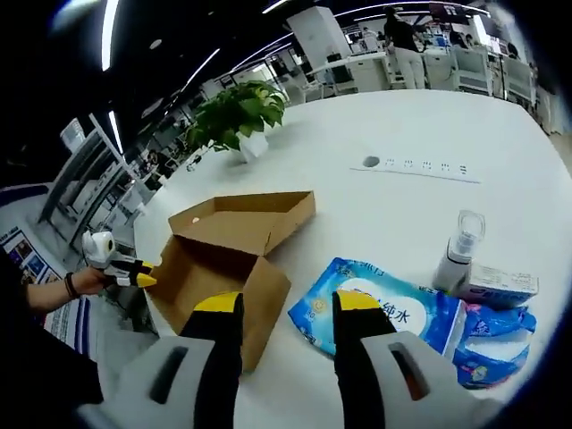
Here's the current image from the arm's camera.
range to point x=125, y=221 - 164.4 cm
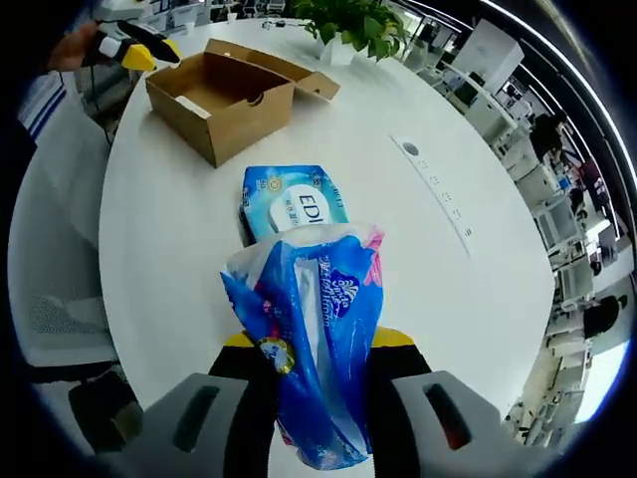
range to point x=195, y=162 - 26.5 cm
